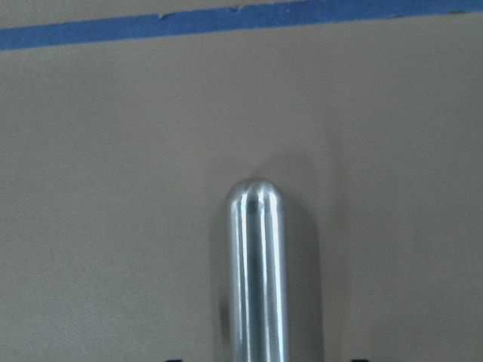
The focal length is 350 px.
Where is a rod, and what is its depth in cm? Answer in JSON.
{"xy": [259, 307], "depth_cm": 14.1}
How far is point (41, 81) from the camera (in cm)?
16.1
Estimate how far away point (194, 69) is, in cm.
15.2
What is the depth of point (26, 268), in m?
0.173
